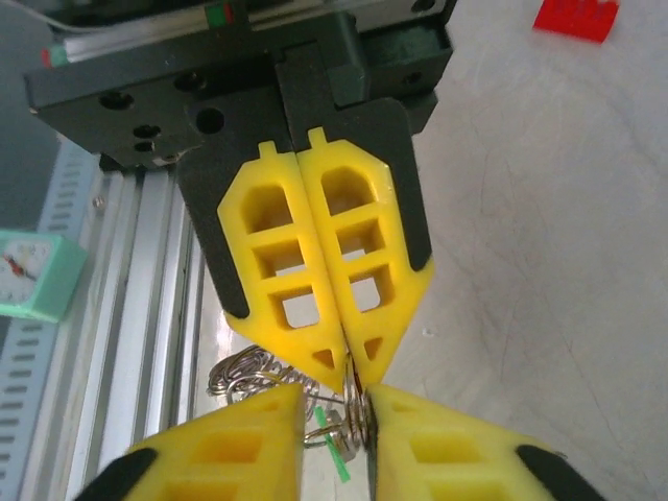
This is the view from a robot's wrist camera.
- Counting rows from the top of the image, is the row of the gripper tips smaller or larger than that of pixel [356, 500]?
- smaller
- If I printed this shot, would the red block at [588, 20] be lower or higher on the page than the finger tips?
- higher
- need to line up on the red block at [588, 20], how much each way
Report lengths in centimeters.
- right 23.0 cm, up 9.8 cm
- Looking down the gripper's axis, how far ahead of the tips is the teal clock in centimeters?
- around 19.4 cm
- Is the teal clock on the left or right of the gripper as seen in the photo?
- left
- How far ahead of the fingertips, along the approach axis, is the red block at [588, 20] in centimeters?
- around 35.4 cm
